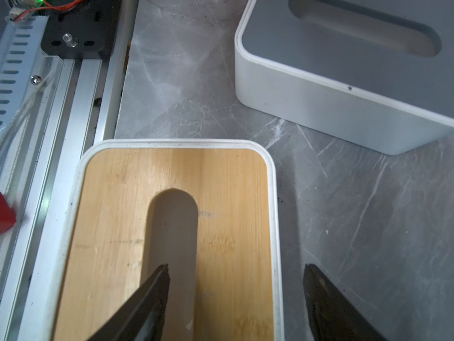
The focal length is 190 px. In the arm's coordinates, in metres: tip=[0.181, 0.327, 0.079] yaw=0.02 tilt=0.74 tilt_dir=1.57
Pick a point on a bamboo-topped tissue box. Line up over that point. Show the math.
Bamboo-topped tissue box: pixel (229, 207)
Where the gripper would land: (237, 269)
Error right in the image ≈ -0.005 m
Error up in the image ≈ 0.032 m
Image right, in the arm's axes = (cos(yaw), sin(yaw)) = (cos(0.02), sin(0.02)) = (1.000, 0.020)
Image up, in the arm's axes = (-sin(yaw), cos(yaw)) = (-0.020, 1.000)
Move = error right × image right + error up × image up = -0.005 × (1.000, 0.020) + 0.032 × (-0.020, 1.000) = (-0.006, 0.032) m
New position = tip + move = (0.181, 0.327) + (-0.006, 0.032) = (0.175, 0.359) m
Distance to move = √((-0.006)² + 0.032²) = 0.033 m
Lined up before moving (within 0.02 m)? 0.033 ≥ 0.02, so no
